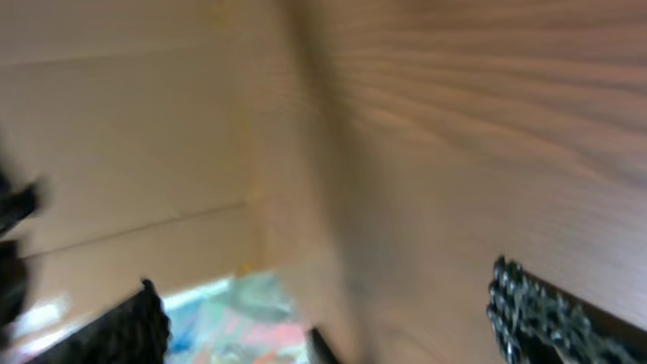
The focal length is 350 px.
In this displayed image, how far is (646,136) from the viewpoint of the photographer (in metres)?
0.13

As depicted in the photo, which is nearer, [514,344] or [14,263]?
[514,344]

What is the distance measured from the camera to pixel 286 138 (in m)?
0.53

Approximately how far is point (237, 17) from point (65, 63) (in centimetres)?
35.6

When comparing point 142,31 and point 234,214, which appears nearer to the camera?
point 142,31

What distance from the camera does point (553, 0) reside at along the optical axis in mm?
149

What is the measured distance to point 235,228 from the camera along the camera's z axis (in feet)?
2.96

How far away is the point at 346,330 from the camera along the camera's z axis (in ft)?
1.59

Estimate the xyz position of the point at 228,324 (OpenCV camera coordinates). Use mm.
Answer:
(-267, 401, 979)

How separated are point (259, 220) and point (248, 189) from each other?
0.09 metres

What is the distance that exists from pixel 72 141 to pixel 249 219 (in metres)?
0.42

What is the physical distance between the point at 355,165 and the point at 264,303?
0.79 meters

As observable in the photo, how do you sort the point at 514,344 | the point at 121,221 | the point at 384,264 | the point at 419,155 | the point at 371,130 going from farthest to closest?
the point at 121,221, the point at 384,264, the point at 371,130, the point at 419,155, the point at 514,344

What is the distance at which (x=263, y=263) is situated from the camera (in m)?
0.96

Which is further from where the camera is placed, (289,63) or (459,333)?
(289,63)

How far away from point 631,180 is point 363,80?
20.1 cm

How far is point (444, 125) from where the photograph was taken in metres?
0.22

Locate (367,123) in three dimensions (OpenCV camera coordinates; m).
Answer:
(0.039, -0.052, 0.309)

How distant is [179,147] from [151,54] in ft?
0.67

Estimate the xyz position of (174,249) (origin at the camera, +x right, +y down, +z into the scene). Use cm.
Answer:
(-36.6, 16.6, 85.2)

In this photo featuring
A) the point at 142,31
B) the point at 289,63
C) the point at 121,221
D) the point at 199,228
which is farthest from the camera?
the point at 199,228

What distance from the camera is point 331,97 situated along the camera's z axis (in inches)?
14.26

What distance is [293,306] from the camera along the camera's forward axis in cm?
75.1
